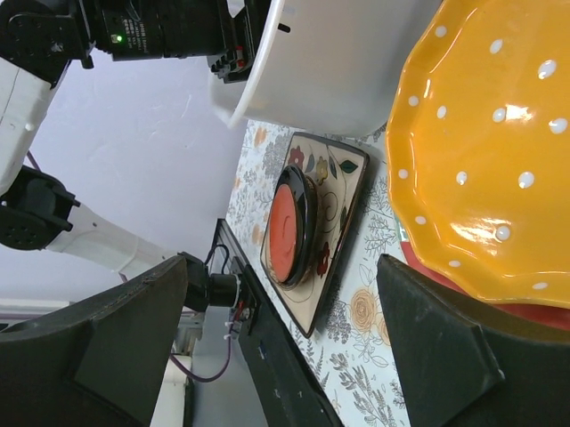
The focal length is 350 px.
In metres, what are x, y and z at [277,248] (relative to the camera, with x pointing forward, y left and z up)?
(0.459, 0.010, -0.041)

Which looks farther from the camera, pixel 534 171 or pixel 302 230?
pixel 302 230

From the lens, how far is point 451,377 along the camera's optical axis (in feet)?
0.27

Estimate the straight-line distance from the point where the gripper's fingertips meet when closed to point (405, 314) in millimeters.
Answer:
55

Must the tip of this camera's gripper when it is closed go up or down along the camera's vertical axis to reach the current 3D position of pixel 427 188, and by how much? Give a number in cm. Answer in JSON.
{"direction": "up", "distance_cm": 3.9}

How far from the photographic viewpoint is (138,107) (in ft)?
2.61

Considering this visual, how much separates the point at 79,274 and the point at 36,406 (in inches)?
38.74

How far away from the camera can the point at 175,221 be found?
2.991 ft

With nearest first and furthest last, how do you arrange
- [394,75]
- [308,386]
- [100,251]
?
[394,75] < [308,386] < [100,251]

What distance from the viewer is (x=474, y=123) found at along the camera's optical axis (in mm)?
211

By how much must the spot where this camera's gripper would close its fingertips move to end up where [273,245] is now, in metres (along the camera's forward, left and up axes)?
(0.329, 0.014, -0.019)

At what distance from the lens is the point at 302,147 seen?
1.594 feet

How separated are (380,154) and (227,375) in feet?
1.81

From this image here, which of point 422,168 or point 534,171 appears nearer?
point 534,171

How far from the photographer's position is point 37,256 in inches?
33.80

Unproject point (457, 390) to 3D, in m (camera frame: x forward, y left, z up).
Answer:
(0.080, -0.040, -0.040)

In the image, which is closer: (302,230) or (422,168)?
(422,168)

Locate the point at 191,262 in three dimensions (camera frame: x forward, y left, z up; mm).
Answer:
(618, 167, -81)

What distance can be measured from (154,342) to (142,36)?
30.9cm

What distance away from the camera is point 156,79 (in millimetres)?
788

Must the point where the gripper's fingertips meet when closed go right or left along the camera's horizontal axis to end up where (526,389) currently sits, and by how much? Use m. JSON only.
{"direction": "right", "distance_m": 0.042}

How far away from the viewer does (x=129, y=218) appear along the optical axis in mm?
875

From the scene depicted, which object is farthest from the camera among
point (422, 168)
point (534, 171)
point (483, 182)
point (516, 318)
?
point (422, 168)

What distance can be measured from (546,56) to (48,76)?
1.275 feet

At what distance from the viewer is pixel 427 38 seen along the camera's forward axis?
0.23 m

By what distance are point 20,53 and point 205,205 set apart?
0.63 metres

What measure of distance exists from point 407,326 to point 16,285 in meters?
1.05
